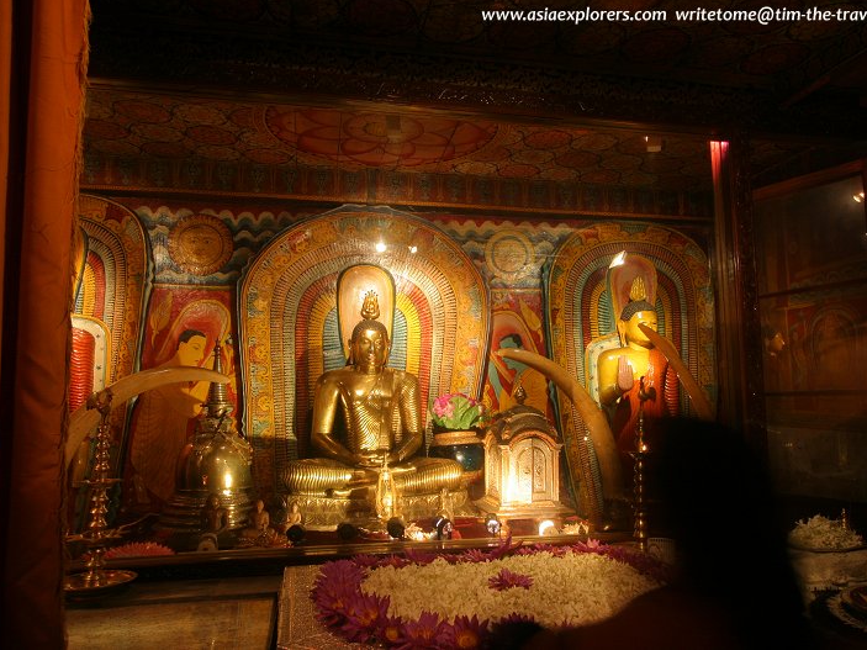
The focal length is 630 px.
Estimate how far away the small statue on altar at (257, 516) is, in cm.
392.8
